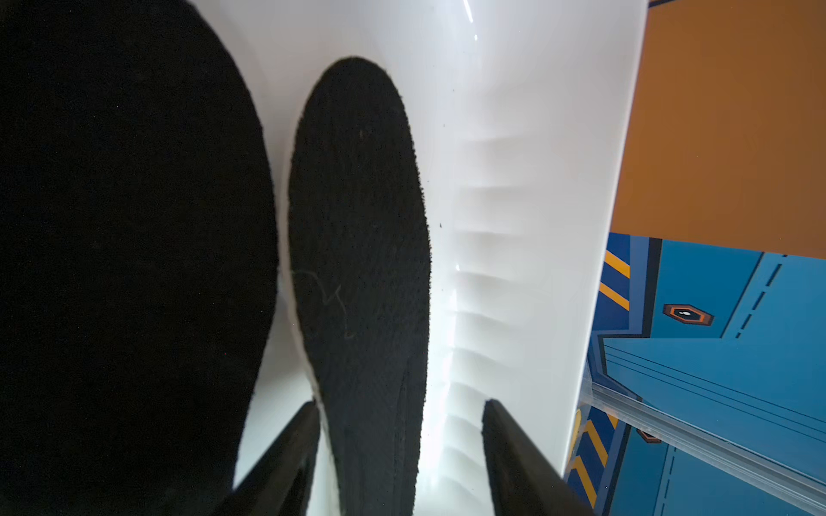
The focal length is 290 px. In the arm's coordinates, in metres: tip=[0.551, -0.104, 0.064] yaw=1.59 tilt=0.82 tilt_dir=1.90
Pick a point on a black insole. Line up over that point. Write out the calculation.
Black insole: at (359, 244)
Where the gripper would land: (361, 383)
Offset right in the image ≈ 0.004 m
Offset up in the image ≈ 0.050 m
Image right, in the arm's axes = (cos(yaw), sin(yaw)) = (cos(1.59), sin(1.59)) = (-0.019, 1.000)
Image up, in the arm's axes = (-sin(yaw), cos(yaw)) = (-1.000, -0.019)
Move = offset right × image right + offset up × image up = 0.004 × (-0.019, 1.000) + 0.050 × (-1.000, -0.019) = (-0.050, 0.003) m
Target = tip + move = (0.551, -0.104) + (-0.050, 0.003) = (0.501, -0.101) m
Length of the move = √((-0.050)² + 0.003²) = 0.050 m
Lined up to begin with (within 0.02 m)? 0.050 ≥ 0.02, so no
